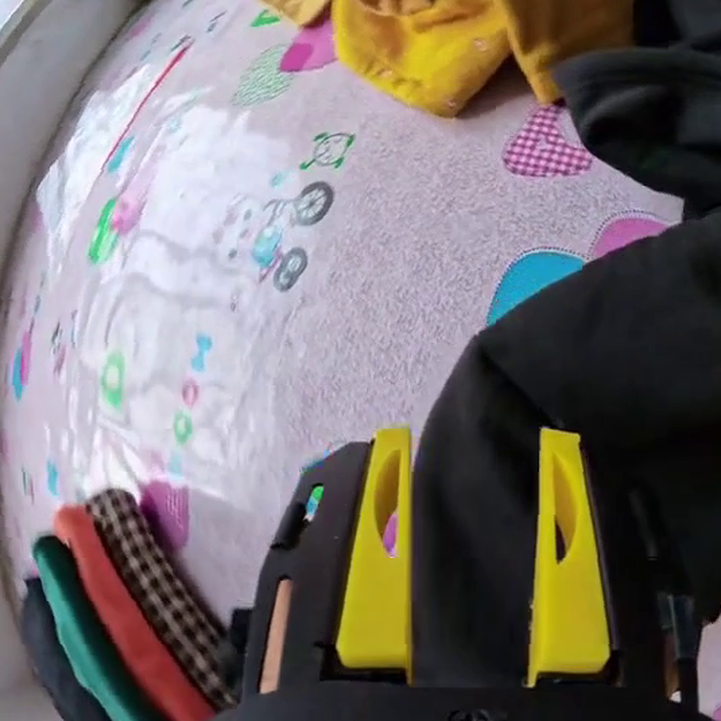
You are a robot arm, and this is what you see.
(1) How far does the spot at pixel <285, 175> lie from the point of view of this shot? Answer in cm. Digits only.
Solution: 43.9
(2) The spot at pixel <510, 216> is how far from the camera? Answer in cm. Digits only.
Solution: 31.3
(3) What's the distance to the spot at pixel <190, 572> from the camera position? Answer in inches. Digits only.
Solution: 17.5
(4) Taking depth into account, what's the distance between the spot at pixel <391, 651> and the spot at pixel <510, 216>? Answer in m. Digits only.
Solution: 0.340
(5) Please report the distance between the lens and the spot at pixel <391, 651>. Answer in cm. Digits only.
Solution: 5.4
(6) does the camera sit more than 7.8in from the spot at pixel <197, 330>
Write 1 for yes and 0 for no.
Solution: 1
